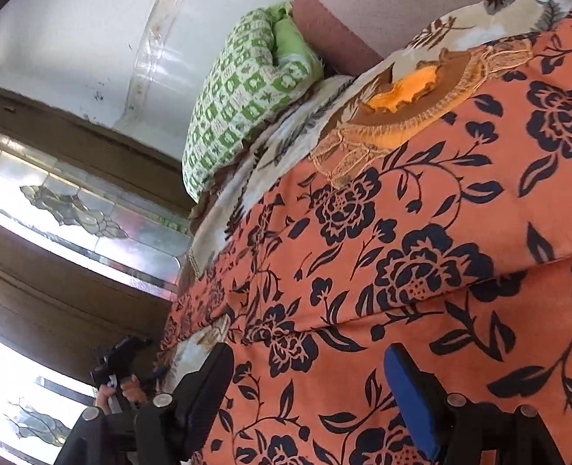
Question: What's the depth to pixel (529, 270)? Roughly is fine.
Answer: It's 9 centimetres away.

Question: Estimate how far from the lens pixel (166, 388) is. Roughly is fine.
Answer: Roughly 47 centimetres.

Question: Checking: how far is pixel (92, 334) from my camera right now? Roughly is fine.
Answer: It's 75 centimetres away.

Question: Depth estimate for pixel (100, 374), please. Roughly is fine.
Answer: I'd say 35 centimetres.

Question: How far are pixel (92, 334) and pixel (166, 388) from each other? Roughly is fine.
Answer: About 54 centimetres, straight-line.

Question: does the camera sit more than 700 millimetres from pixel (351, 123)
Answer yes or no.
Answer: no

